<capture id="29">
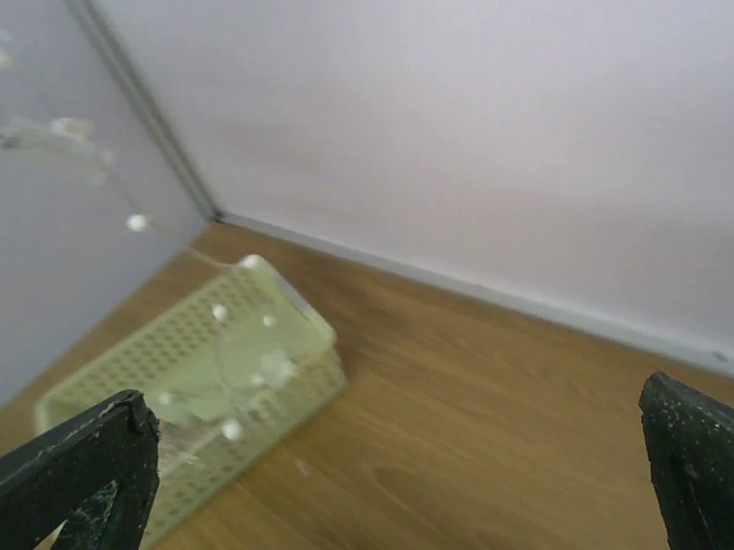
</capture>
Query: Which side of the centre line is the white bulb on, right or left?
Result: left
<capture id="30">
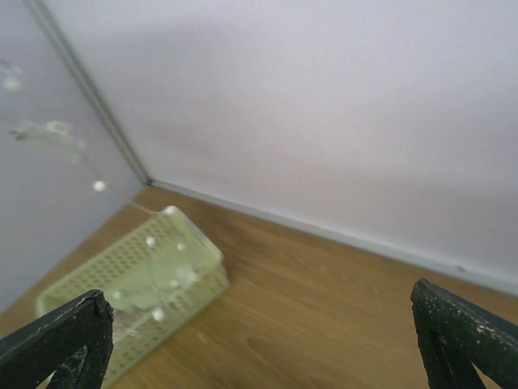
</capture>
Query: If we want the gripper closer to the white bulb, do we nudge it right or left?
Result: left
